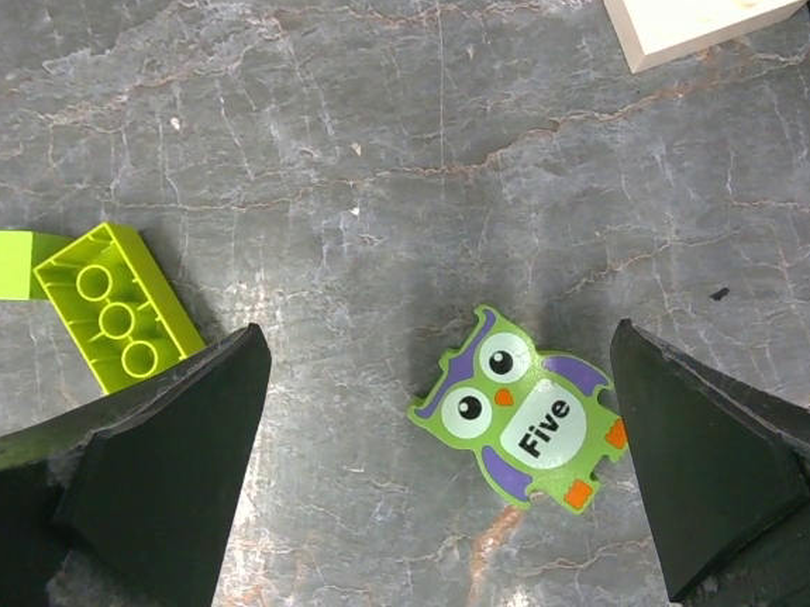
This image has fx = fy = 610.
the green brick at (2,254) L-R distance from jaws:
Left 0.15 m.
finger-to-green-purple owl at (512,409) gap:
0.07 m.
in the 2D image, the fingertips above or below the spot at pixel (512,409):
Above.
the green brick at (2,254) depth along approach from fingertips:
0.06 m.
